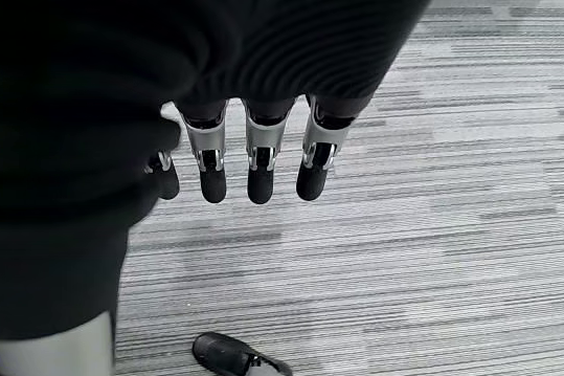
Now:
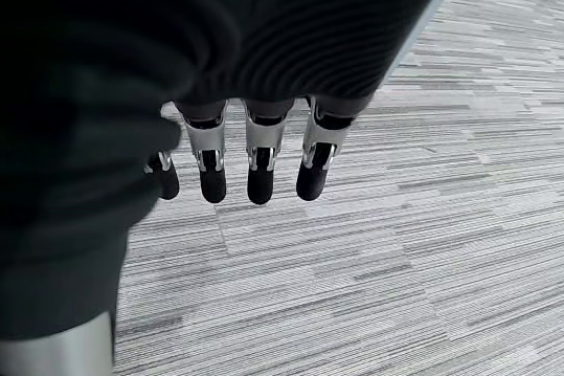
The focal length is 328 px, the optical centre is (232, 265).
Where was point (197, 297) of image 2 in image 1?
[299, 217]
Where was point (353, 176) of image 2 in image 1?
[501, 97]
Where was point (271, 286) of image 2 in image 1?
[379, 214]
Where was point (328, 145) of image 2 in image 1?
on the gripper
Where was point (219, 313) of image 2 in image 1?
[320, 235]
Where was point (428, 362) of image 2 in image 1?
[550, 320]
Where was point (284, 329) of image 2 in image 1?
[386, 260]
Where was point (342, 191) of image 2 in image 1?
[485, 114]
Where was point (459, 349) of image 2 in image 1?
out of view
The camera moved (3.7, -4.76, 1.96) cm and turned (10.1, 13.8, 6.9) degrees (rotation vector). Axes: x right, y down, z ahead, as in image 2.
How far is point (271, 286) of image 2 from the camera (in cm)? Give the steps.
Match in image 1: (379, 214)
Lens distortion: small
With the camera's turn undone = (379, 214) rotated by (-10.1, -13.8, -6.9) degrees = (287, 263)
Disparity in y = 263 - 286 = -23 px
Pixels from centre = 263 - 265 = -2 px
Depth = (focal length * move down - pixels from centre * move ahead) / disparity = (328 * (-4.76) - (-2) * 1.96) / (-23) = (-1561.28 - (-3.92)) / (-23) = -1557.36 / (-23) = 67.7 cm
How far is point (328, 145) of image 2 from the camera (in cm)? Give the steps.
Match in image 1: it moves with the camera, so can't triangulate
Depth: about 13.8 cm
